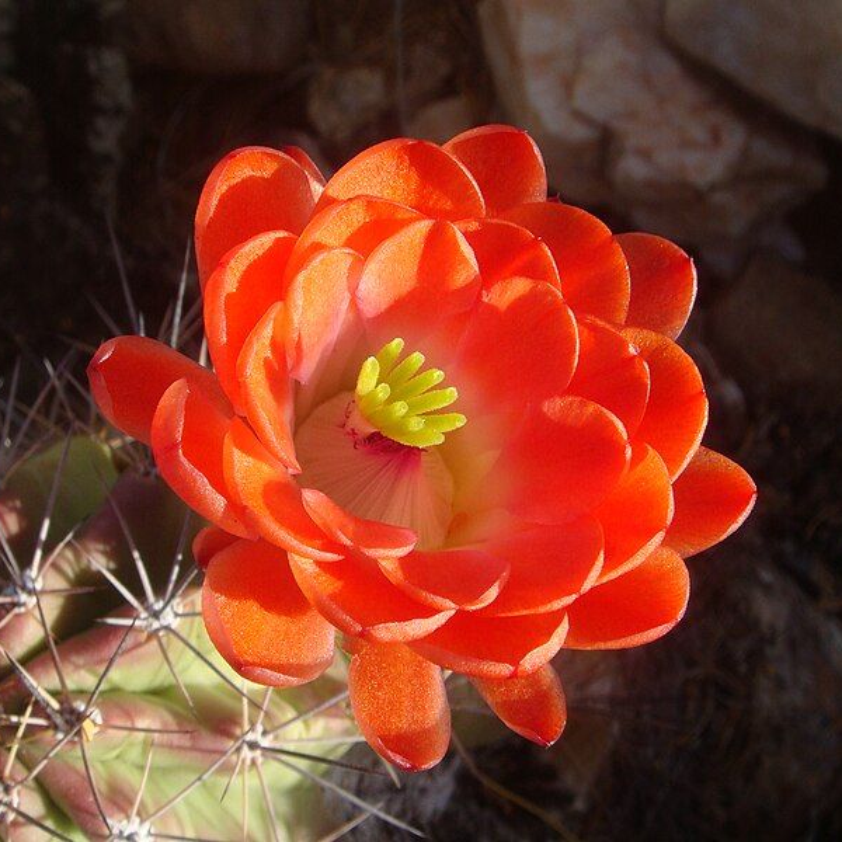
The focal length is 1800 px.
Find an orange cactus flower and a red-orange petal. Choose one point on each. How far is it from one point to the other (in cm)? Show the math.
Orange cactus flower: pixel (431, 428), depth ≈ 16.5 cm
Red-orange petal: pixel (242, 301), depth ≈ 15.2 cm
Difference across the image ≈ 1.9 cm
Depth difference = 16.5 - 15.2 = 1.3 cm
Straight-line distance = √(difference across the image² + depth difference²) = √(1.9² + 1.3²) = 2.3 cm
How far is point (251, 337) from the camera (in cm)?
14.8
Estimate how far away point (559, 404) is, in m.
0.159
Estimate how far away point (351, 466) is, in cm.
17.0
